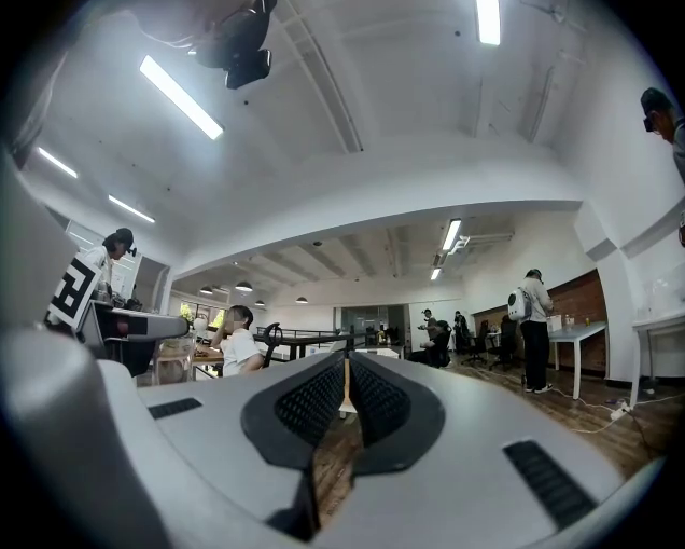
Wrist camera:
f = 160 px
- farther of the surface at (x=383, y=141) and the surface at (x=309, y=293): the surface at (x=309, y=293)
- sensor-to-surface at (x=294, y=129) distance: 1.86 metres
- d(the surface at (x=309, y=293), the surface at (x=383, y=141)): 7.13 metres
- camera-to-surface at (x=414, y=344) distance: 6.09 metres
